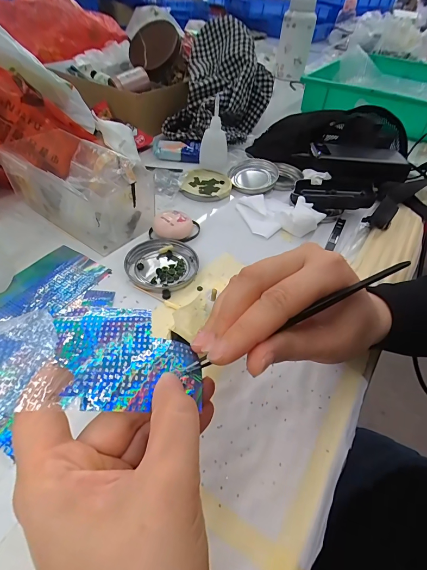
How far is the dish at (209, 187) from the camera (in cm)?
46.4
